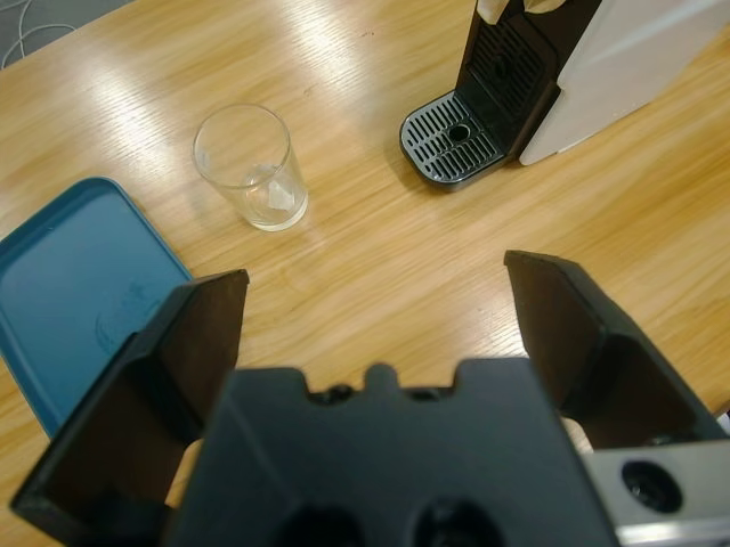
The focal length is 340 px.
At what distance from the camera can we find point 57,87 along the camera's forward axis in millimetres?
353

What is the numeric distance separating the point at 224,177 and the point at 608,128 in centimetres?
37.7

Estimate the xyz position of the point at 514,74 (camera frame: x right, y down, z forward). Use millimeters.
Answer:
(102, -159, 243)

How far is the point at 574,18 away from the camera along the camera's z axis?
0.184 m

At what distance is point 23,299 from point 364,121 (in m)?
0.363

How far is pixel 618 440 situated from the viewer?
7.3cm

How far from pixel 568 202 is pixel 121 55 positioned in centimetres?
49.0

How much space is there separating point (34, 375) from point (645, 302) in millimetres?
539

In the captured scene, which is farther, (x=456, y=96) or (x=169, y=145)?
(x=169, y=145)

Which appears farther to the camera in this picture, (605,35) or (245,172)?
(245,172)

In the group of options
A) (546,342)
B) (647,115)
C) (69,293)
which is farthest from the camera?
(647,115)

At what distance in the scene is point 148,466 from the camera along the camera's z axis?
0.073 metres

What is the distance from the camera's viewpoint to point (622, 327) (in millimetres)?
72

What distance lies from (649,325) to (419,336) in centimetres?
20.0

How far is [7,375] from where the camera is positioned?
0.950 ft

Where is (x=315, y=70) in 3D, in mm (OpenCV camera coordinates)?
(-60, -235, 351)

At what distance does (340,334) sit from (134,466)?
0.227m

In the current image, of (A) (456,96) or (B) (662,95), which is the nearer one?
(A) (456,96)

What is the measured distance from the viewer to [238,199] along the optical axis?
10.22 inches

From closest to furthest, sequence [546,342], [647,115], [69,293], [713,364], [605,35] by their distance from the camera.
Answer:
1. [546,342]
2. [605,35]
3. [713,364]
4. [69,293]
5. [647,115]

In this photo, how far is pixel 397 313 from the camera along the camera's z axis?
0.297 m

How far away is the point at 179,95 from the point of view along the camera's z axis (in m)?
0.347

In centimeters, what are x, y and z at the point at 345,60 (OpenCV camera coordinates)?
(-2.9, -24.6, 35.3)
